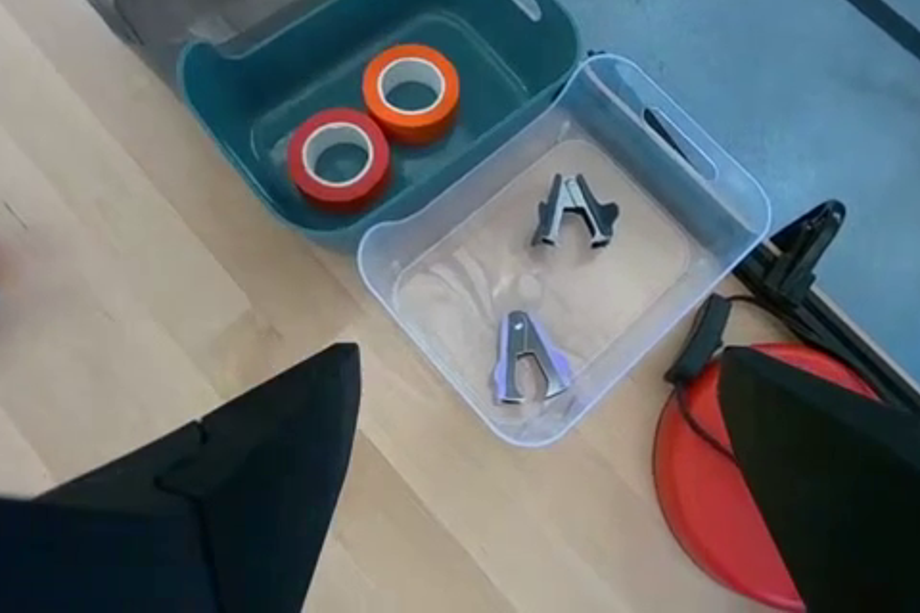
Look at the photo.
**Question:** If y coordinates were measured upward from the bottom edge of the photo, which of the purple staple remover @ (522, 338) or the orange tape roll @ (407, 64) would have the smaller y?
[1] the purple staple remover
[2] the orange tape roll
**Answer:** 1

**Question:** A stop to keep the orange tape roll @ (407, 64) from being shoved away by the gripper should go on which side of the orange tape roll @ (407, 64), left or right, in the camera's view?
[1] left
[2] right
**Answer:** 1

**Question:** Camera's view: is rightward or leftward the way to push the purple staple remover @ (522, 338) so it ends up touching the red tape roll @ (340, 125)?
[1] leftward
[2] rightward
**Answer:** 1

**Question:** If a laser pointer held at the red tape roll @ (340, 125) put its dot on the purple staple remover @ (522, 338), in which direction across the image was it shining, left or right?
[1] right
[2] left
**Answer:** 1

